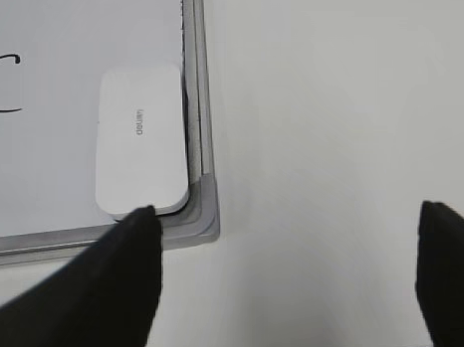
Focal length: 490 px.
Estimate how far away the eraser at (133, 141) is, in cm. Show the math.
Real size ≈ 6.1 cm
Edge pixels: (97, 144), (184, 139)
Apparent size = sqrt((184 - 97)^2 + (144 - 139)^2) = 87 px
Depth = focal length * real size / apparent size = 490 * 6.1 / 87 = 34.4 cm
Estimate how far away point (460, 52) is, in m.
0.465
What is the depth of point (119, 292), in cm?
9.2
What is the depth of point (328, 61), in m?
0.452
